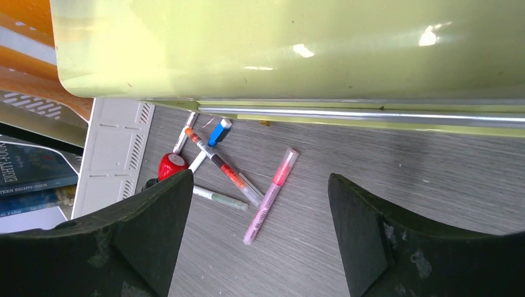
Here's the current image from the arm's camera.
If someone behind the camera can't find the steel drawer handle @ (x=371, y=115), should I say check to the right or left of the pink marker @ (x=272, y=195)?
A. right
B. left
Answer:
A
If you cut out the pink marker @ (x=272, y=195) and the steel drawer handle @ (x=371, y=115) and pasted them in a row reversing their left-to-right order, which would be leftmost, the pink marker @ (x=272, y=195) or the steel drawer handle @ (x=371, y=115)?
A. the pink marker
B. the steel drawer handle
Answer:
B
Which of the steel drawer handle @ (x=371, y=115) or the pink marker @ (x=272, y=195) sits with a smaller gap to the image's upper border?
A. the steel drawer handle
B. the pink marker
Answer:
A
